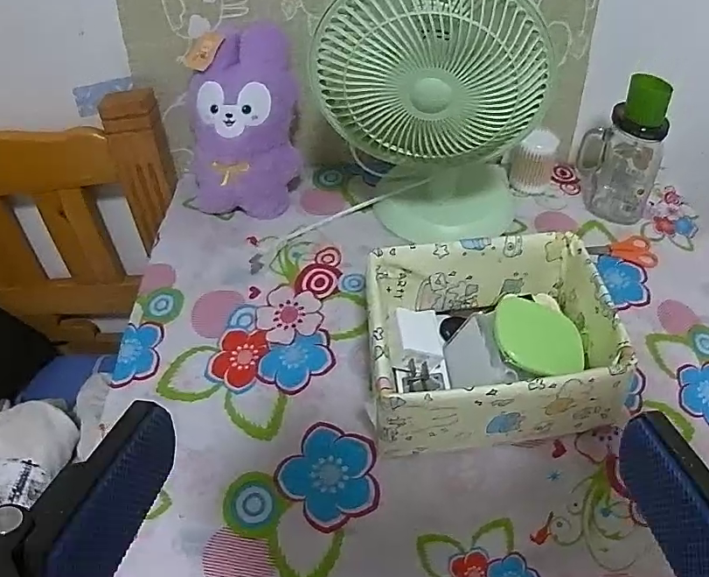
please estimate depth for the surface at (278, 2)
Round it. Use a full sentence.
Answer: The camera is separated from the surface at (278, 2) by 0.55 m.
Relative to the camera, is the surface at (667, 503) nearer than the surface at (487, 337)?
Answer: yes
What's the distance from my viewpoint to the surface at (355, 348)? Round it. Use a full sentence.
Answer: The distance between the lens and the surface at (355, 348) is 0.51 m.
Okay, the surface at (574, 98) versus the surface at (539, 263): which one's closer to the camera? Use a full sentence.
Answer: Comparing how far the surface at (574, 98) and the surface at (539, 263) are from the camera, the nearer is the surface at (539, 263).
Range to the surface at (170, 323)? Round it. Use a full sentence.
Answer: The depth of the surface at (170, 323) is 0.54 m.
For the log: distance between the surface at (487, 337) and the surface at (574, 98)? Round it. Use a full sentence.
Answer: The Euclidean distance from the surface at (487, 337) to the surface at (574, 98) measures 0.41 m.
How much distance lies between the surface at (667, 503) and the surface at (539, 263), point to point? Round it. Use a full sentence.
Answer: The actual distance between the surface at (667, 503) and the surface at (539, 263) is close to 0.41 m.
